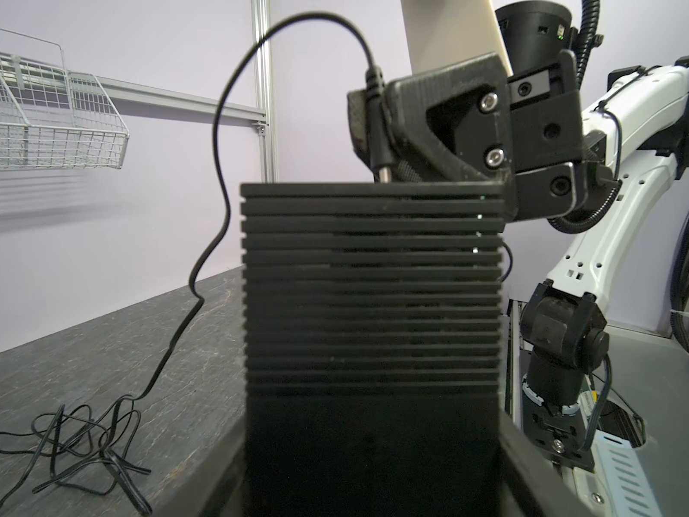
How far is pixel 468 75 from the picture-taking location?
10.1cm

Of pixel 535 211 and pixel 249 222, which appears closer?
pixel 249 222

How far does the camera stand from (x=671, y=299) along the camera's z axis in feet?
1.657

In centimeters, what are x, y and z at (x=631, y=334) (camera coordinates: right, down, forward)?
(57.1, 14.0, 53.2)

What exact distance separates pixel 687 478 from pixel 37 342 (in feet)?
2.943

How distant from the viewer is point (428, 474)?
0.226ft

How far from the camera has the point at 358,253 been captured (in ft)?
0.219

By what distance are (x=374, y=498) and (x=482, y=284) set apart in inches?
2.14

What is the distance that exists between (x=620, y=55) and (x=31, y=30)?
97.4 centimetres

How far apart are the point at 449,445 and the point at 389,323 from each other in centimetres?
3.1

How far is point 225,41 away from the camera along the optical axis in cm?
74.3

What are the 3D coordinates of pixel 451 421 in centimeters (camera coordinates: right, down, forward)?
(2.6, 3.6, 6.8)

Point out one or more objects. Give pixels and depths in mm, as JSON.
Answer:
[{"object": "plug", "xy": [378, 129], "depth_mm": 80}]

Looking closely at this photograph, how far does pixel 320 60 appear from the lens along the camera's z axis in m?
0.777

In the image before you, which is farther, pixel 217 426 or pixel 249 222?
pixel 217 426

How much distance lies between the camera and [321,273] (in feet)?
0.221

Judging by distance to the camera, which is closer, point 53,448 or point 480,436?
point 480,436

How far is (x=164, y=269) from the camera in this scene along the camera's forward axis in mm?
715
